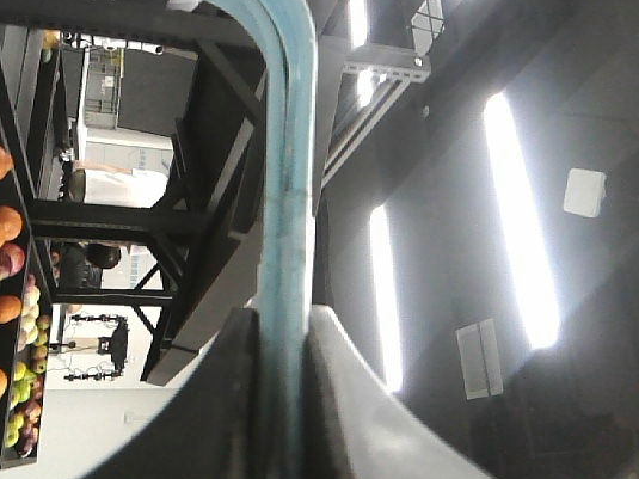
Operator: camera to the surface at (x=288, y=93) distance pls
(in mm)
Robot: 100
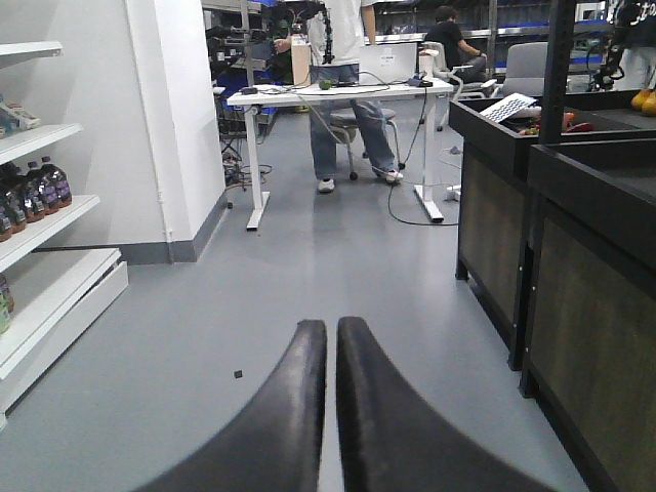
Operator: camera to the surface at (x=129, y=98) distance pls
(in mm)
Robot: 2258
